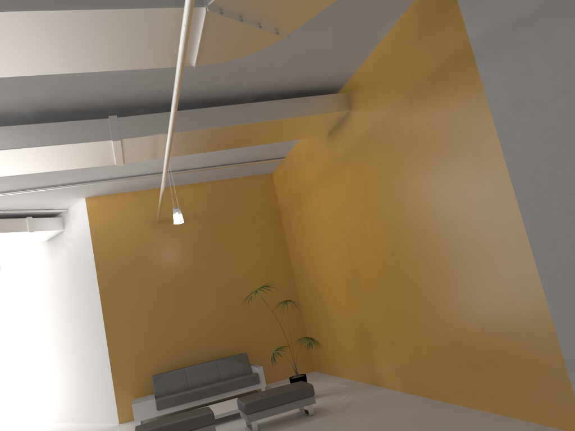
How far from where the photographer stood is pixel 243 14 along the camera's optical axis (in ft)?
14.3

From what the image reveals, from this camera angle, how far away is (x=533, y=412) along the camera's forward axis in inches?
186

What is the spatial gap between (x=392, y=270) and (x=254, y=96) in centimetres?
312

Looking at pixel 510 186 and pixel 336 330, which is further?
pixel 336 330

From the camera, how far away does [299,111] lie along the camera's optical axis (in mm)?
7050

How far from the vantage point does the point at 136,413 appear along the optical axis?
28.4 feet

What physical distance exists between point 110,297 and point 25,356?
4540 millimetres

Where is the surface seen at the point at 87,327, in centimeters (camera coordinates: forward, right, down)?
(1027, -413, 231)

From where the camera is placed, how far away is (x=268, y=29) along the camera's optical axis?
182 inches

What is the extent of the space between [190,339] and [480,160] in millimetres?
7247

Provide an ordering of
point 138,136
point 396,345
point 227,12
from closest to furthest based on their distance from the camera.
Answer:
point 227,12
point 138,136
point 396,345

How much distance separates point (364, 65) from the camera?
673cm

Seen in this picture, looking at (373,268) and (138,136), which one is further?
(373,268)

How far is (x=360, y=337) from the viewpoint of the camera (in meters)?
8.21

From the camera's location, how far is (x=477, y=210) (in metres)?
5.03

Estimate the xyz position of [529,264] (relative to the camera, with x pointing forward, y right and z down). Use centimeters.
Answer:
(448, 218, 44)

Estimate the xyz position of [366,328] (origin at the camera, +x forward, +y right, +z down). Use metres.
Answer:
(7.91, 1.26, 1.79)

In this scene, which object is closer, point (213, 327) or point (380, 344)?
point (380, 344)

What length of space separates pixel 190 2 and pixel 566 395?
4.42m

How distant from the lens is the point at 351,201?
7726 mm

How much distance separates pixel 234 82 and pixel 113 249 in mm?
5217

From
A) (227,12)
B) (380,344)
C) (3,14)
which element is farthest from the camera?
(380,344)

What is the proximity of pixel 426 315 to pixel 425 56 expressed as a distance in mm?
3091
